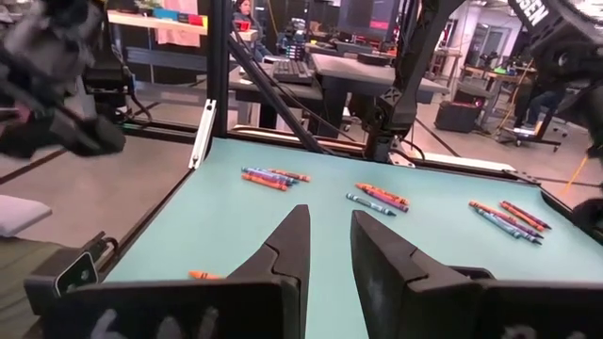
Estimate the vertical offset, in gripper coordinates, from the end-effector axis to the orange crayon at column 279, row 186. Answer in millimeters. 164 millimeters down.
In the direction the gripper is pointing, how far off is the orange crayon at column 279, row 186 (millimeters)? About 400 millimeters.
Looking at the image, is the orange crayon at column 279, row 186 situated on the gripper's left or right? Left.
